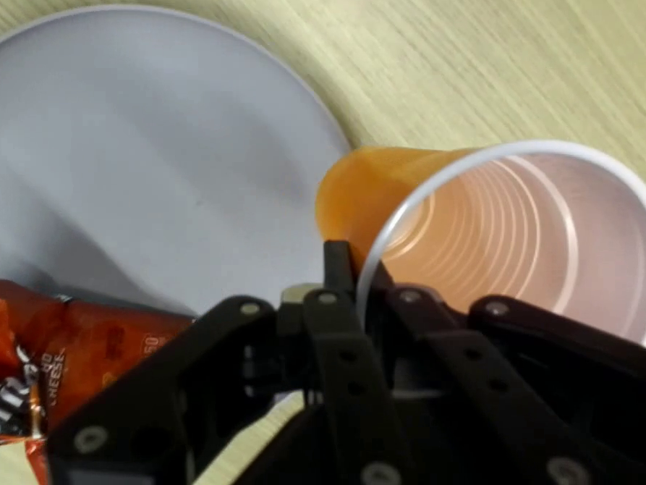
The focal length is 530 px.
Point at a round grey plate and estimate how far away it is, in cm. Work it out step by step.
Position in the image: (124, 149)
Endpoints: (105, 6), (132, 301)
Apparent size = √((132 - 105)² + (301 - 6)²) = 296 px
True size ≈ 16.8 cm
Depth = focal length × true size / apparent size = 530 × 16.8 / 296 = 30.1 cm
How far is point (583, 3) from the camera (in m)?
0.285
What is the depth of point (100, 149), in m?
0.294
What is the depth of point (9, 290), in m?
0.270
